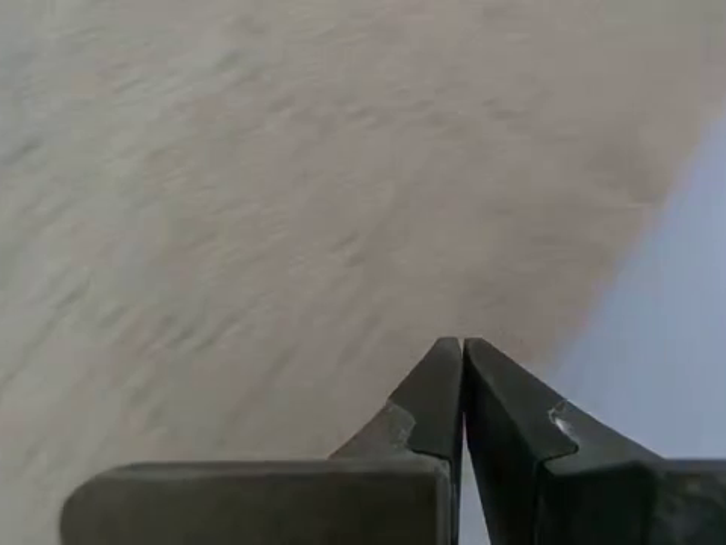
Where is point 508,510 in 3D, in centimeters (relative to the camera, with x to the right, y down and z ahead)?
(2.1, 3.5, 6.9)

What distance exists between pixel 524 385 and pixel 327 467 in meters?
0.051

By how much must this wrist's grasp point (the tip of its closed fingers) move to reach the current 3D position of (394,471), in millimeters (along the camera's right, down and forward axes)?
(-19, -6, -73)

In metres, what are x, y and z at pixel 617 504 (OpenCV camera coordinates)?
(0.021, 0.019, 0.038)

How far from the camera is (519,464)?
0.207 ft

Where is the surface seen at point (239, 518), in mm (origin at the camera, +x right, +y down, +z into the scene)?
(-9, 18, 37)

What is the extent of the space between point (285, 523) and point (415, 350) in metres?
0.107

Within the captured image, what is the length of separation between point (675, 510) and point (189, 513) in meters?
0.036

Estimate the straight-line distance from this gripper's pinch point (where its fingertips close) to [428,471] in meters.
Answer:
0.075

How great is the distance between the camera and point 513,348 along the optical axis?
138 millimetres

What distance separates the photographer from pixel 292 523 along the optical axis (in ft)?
0.121

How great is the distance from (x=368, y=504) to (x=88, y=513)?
0.82 inches

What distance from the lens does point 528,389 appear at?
0.248 feet

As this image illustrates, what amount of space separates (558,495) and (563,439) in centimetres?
1.1

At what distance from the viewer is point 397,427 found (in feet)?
0.215

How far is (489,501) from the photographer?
81 mm

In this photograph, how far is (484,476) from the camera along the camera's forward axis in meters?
0.082

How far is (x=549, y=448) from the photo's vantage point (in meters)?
0.058

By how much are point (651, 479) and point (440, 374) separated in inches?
1.99

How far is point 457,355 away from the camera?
0.093 m
